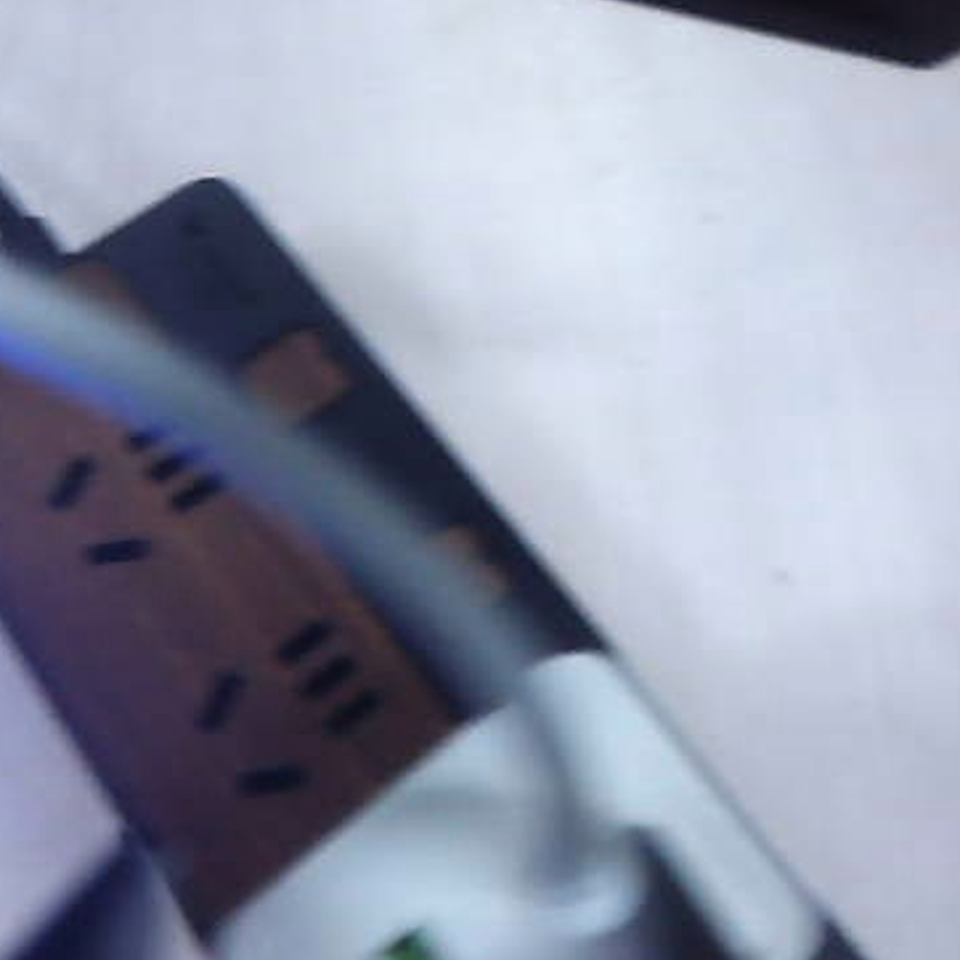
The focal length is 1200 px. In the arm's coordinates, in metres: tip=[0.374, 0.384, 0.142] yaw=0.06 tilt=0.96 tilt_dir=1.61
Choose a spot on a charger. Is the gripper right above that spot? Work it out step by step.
Charger: at (518, 876)
Going straight down, the gripper lands at: (427, 880)
Error right in the picture ≈ 0.012 m
Error up in the picture ≈ 0.000 m
Picture right, in the arm's axes = (cos(yaw), sin(yaw)) = (cos(0.06), sin(0.06)) = (0.998, 0.060)
Picture up, in the arm's axes = (-sin(yaw), cos(yaw)) = (-0.060, 0.998)
Move = error right * picture right + error up * picture up = 0.012 * (0.998, 0.060) + 0.000 * (-0.060, 0.998) = (0.012, 0.001) m
Goal = tip + move = (0.374, 0.384) + (0.012, 0.001) = (0.386, 0.385) m
Distance to move = sqrt(0.012^2 + 0.001^2) = 0.012 m
Lined up (within 0.02 m)? 0.012 < 0.02, so yes
